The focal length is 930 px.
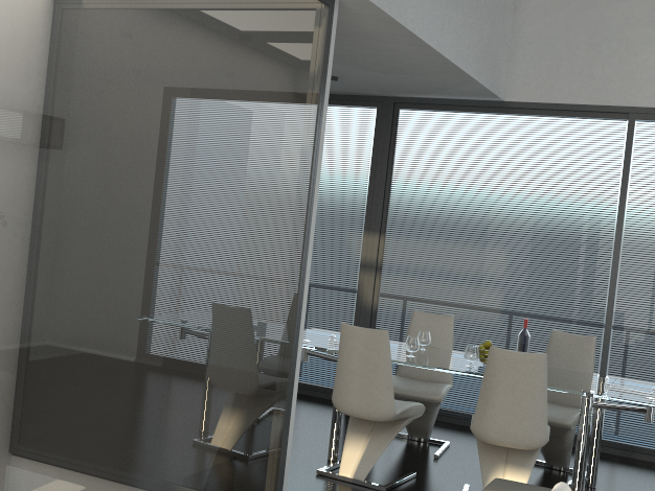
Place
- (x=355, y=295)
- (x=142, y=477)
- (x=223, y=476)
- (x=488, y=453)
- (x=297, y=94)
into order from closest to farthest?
(x=142, y=477), (x=223, y=476), (x=297, y=94), (x=488, y=453), (x=355, y=295)

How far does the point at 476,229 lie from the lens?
7.75 m

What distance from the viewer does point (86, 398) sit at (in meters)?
3.11

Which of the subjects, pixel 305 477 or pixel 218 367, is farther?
pixel 305 477

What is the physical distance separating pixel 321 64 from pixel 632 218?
365 centimetres

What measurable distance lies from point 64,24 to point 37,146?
0.39 meters

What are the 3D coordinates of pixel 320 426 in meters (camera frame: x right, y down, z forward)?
(-0.05, 1.38, 7.09)

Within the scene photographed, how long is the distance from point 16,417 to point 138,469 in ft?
2.56

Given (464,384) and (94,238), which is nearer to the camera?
(94,238)

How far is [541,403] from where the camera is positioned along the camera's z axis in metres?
5.28

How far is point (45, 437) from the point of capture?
2.94 meters

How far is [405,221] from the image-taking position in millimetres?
7986

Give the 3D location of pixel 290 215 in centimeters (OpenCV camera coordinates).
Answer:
(-18, -14, 446)

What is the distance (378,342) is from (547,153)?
111 inches

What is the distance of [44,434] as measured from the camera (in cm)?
293

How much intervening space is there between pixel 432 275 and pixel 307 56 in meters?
3.77

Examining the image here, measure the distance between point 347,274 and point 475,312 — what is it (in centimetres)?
118

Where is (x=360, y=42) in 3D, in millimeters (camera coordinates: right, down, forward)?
(204, -1270, 5793)

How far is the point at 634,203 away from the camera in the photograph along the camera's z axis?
23.9 ft

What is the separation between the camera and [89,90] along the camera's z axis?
2.95m

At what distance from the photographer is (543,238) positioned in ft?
24.7

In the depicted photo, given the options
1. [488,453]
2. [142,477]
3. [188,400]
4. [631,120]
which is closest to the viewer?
[142,477]
